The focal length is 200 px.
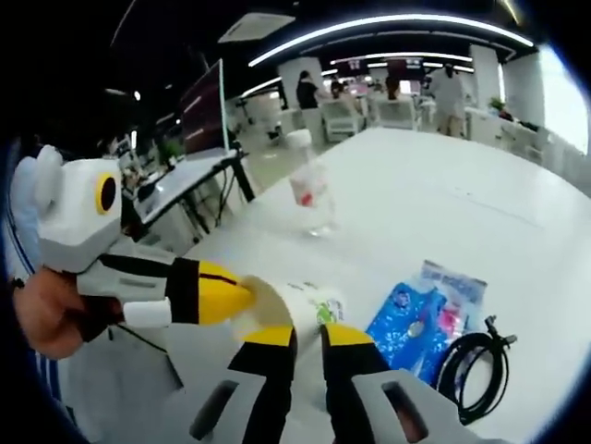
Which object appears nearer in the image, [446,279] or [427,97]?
[446,279]

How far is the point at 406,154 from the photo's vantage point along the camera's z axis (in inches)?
21.92

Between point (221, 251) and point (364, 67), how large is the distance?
11.434ft

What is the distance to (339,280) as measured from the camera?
0.863 feet

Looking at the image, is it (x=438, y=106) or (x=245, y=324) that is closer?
(x=245, y=324)

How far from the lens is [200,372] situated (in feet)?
0.61

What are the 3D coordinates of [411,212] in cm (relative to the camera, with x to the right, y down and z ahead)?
(20.5, -3.6, 33.4)

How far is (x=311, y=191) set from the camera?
0.28m

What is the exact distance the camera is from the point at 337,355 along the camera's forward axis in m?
0.08

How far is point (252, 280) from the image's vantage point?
0.408 feet

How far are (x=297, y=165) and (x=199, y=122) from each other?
0.37 meters

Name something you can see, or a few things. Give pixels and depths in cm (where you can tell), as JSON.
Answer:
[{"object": "blue snack packet", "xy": [416, 319], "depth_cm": 16.7}, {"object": "cup", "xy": [300, 310], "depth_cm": 11.2}, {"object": "coiled black cable", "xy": [476, 361]}]

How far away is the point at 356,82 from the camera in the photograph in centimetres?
249.8

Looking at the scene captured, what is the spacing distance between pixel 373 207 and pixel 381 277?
16.9cm

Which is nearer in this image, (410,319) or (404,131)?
(410,319)

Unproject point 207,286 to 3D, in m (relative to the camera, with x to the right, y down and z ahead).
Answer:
(-0.062, 0.035, 0.111)

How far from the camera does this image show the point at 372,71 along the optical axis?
223.9cm

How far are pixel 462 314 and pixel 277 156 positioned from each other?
11.626ft
